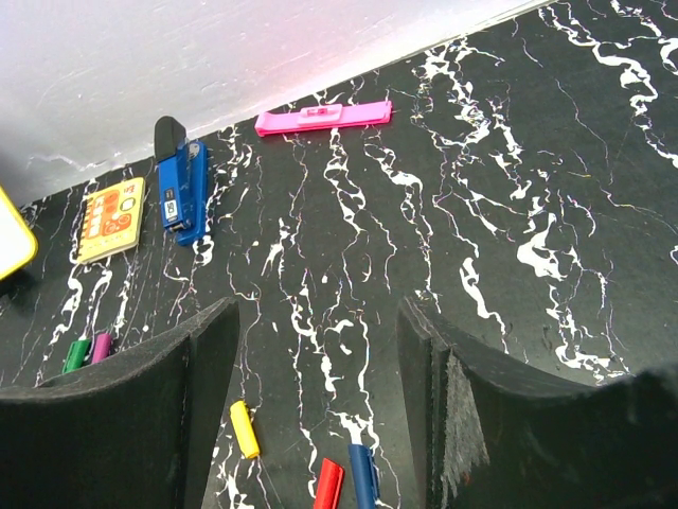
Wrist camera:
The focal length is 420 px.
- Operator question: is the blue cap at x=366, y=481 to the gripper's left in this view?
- no
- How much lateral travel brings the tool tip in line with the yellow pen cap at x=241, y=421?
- left: 2.6 inches
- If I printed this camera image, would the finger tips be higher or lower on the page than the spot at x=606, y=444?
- higher
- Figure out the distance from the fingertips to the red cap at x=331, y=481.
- 7.3 inches
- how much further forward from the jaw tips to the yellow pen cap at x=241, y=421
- 1.0 inches
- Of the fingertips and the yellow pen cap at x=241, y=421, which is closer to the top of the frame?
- the fingertips
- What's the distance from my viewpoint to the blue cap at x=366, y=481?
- 10.7 inches
